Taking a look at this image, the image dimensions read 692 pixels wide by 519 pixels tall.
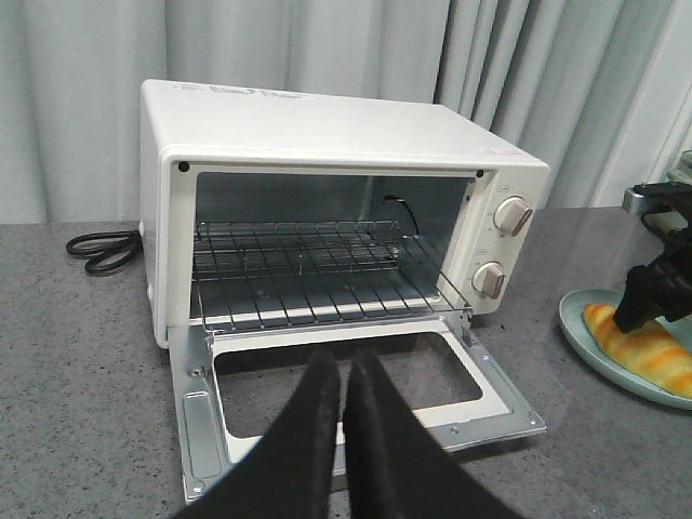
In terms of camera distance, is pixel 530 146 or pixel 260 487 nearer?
pixel 260 487

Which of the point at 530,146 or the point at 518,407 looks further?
the point at 530,146

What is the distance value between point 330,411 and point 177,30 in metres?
0.635

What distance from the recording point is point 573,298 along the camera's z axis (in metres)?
0.656

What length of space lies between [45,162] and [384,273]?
1.361 feet

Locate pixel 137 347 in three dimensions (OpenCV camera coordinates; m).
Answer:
(-0.189, 0.100, 0.486)

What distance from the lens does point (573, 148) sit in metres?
0.955

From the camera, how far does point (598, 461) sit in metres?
0.462

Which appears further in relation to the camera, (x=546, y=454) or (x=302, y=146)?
(x=546, y=454)

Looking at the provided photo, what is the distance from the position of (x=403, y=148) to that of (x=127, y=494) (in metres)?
0.337

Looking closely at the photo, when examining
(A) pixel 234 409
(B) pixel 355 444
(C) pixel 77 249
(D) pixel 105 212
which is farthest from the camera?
(D) pixel 105 212

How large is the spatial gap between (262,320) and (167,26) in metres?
0.369

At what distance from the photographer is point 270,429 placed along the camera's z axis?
0.080m

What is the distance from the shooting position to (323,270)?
0.584m

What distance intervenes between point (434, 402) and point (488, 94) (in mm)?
533

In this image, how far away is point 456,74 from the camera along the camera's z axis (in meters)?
0.785

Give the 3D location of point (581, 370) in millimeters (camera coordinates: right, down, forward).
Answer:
(249, 141, 570)

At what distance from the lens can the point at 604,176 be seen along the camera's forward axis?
1.005 metres

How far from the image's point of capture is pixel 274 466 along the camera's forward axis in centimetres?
7.0

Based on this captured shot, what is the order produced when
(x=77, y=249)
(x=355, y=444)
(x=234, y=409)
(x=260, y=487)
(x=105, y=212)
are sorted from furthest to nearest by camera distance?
(x=105, y=212)
(x=77, y=249)
(x=234, y=409)
(x=355, y=444)
(x=260, y=487)

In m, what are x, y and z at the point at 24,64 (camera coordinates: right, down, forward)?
(-0.342, -0.184, 0.571)

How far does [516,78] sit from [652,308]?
1.454ft

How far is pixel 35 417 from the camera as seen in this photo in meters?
0.405
